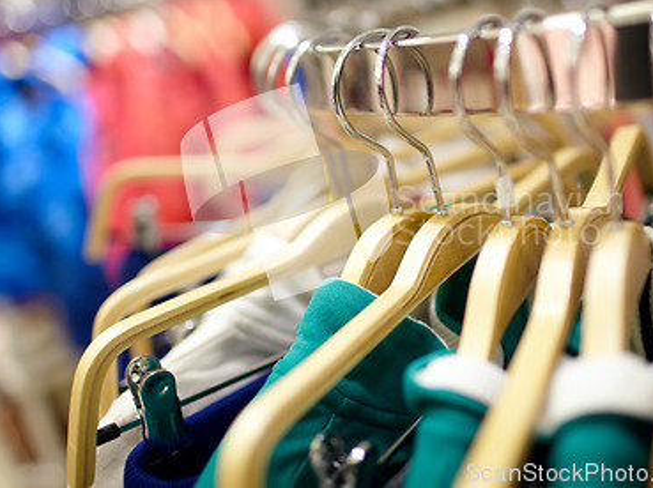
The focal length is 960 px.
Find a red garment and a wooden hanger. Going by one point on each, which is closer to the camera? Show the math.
Red garment: at (172, 85), depth ≈ 141.1 cm
Wooden hanger: at (554, 299), depth ≈ 48.8 cm
Comparison: 48.8 < 141.1
Closer: wooden hanger
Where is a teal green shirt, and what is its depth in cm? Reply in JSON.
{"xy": [353, 393], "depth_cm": 52.3}
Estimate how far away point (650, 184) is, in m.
0.769
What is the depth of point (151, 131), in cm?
138.0
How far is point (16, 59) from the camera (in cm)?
139.3
